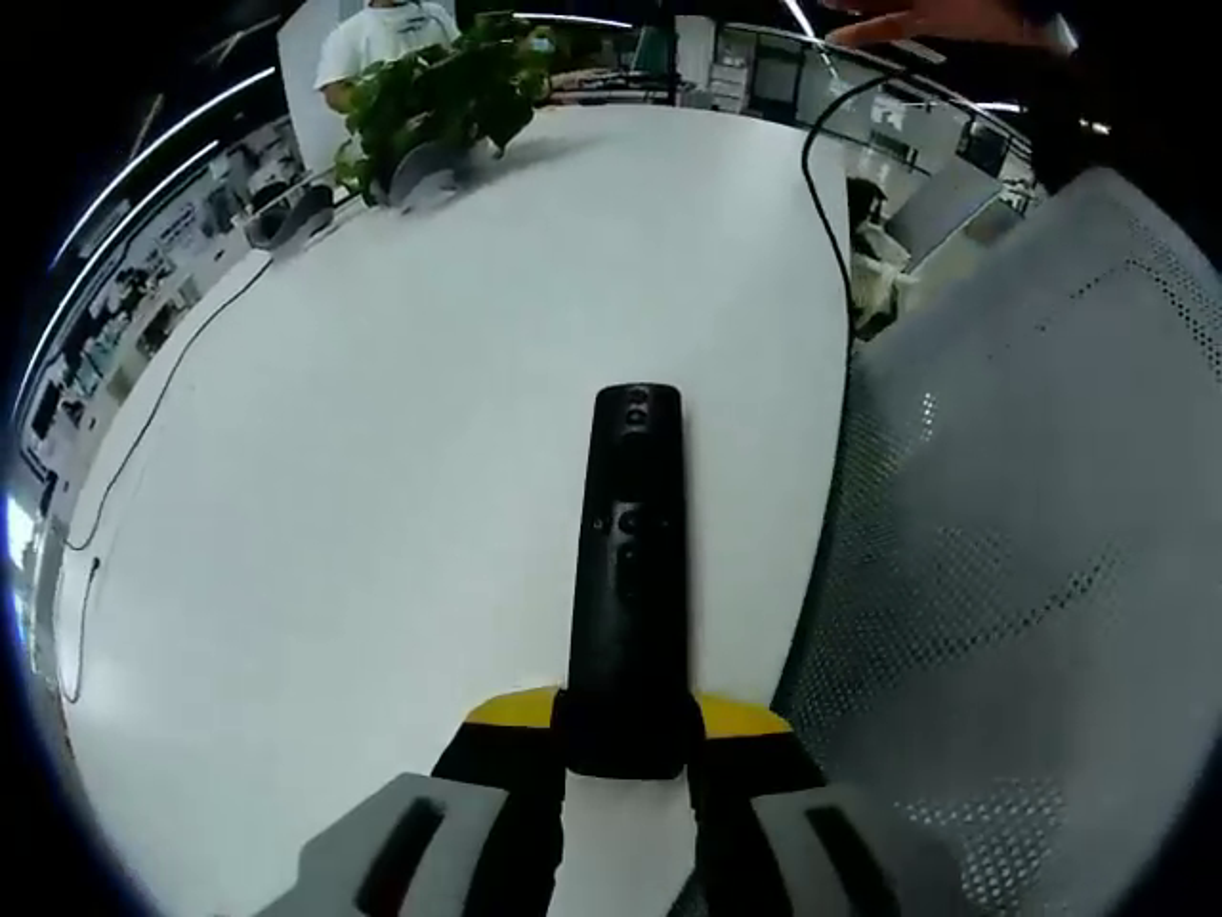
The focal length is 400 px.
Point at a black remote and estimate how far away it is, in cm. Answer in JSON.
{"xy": [625, 705], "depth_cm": 10.0}
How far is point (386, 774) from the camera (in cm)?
10.3
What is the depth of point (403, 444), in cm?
17.6
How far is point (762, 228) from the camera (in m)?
0.293
